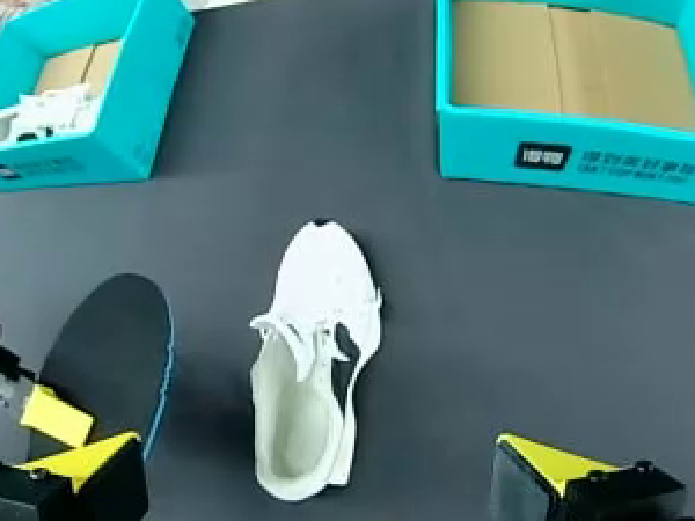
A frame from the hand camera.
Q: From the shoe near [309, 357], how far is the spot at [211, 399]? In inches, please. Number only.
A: 8.0
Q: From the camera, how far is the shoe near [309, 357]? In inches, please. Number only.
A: 15.8
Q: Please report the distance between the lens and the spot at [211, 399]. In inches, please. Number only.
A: 21.2
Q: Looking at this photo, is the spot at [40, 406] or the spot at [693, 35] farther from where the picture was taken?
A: spot at [693, 35]
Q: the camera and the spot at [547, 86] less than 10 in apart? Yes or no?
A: No
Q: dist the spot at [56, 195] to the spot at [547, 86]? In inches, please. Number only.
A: 29.2
